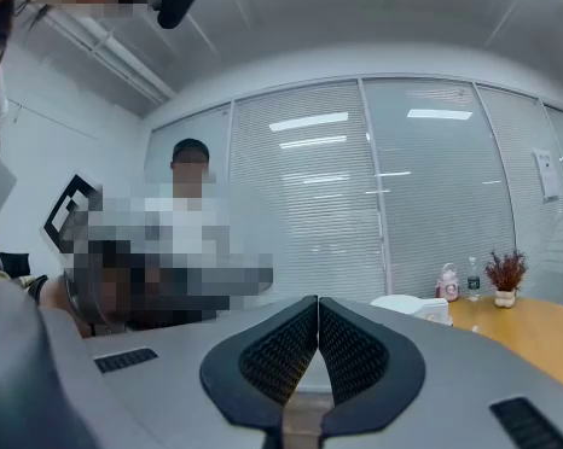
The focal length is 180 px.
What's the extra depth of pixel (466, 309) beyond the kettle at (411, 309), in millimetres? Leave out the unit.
208

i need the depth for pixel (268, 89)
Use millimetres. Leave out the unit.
1219

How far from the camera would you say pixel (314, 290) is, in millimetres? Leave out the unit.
1100

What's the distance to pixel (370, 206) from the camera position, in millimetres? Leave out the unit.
1008

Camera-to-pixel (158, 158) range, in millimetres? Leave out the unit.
1558

